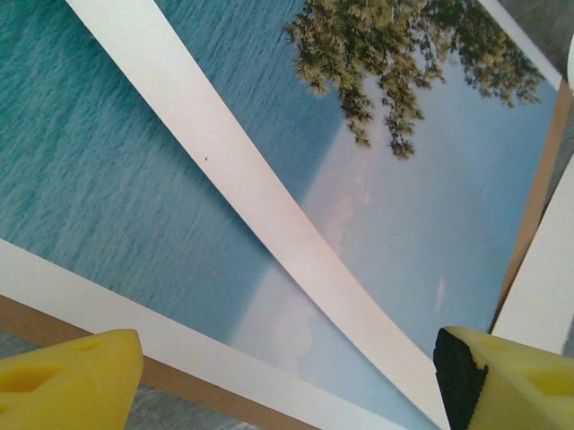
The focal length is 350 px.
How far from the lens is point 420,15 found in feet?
0.705

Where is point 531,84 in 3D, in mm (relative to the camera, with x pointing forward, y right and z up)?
(257, 183, 97)

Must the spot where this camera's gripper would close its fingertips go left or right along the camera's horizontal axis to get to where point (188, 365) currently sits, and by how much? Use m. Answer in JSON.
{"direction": "left", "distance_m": 0.040}

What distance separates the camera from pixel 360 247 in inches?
7.22

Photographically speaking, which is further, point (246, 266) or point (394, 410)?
point (394, 410)

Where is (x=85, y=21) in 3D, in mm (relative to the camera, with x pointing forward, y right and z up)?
(138, -78, 77)

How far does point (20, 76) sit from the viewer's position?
127mm

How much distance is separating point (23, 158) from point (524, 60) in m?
0.314

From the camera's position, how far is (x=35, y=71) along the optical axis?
0.129 metres

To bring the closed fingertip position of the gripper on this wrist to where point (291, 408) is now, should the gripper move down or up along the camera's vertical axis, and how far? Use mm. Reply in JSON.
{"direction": "down", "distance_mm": 54}

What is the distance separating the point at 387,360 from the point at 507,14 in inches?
10.01

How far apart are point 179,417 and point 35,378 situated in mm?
85

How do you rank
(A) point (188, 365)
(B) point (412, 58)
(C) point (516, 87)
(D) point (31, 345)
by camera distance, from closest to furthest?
(D) point (31, 345)
(A) point (188, 365)
(B) point (412, 58)
(C) point (516, 87)

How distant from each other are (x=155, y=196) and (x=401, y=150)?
135mm

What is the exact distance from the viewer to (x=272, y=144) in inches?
6.57

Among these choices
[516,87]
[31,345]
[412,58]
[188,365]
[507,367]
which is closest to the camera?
[507,367]

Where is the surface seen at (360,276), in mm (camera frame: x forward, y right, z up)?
(182, 40, -31)

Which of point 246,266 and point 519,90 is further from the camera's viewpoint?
point 519,90

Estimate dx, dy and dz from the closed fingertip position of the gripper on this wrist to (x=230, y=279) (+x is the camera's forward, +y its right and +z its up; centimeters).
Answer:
(6.0, -2.4, 0.7)

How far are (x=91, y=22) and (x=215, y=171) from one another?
0.248 ft

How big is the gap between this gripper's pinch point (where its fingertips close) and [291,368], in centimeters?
7.8

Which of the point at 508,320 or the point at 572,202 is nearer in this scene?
the point at 508,320

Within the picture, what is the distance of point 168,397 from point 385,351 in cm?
10.9

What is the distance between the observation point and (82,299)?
0.130 meters

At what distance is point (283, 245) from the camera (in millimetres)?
165

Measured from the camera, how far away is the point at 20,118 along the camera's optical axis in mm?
126

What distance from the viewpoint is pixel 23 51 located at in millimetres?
129
